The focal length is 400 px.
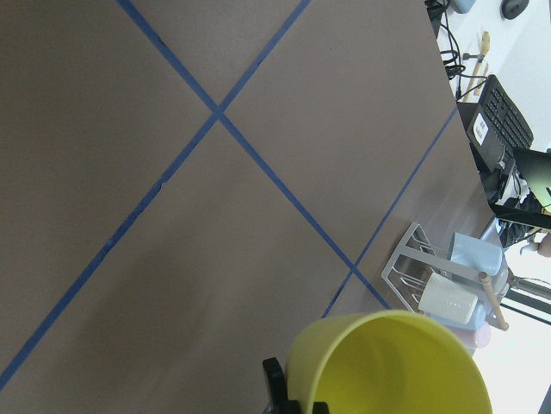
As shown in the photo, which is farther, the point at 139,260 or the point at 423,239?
the point at 423,239

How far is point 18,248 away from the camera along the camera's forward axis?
36.5 centimetres

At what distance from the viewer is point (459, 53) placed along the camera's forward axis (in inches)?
37.02

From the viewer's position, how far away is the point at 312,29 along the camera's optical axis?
0.523m

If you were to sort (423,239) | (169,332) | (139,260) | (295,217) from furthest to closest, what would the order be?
(423,239)
(295,217)
(169,332)
(139,260)

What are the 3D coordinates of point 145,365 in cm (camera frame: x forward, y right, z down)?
(48.4, -15.8, 18.8)

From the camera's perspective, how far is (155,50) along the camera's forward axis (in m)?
0.400

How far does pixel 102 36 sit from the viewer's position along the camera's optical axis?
36.7 cm

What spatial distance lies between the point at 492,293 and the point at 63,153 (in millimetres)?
696

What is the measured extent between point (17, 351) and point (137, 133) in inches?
9.54

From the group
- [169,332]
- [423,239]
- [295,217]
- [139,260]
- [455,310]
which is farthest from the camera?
[423,239]

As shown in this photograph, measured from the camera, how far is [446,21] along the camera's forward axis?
0.874 metres

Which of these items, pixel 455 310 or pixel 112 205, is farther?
pixel 455 310

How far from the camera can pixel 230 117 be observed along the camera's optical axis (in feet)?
1.560

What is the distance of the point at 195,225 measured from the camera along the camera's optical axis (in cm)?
48.1

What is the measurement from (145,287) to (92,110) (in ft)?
0.659

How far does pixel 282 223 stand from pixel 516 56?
1.019m

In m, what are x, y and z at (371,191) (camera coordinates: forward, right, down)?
(0.696, 0.166, -0.030)

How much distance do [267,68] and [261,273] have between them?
0.910 feet

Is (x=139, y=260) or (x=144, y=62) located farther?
(x=139, y=260)

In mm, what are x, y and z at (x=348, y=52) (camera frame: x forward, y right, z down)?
(575, 104, -225)

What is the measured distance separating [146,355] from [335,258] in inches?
13.18

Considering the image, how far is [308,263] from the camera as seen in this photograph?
635 millimetres
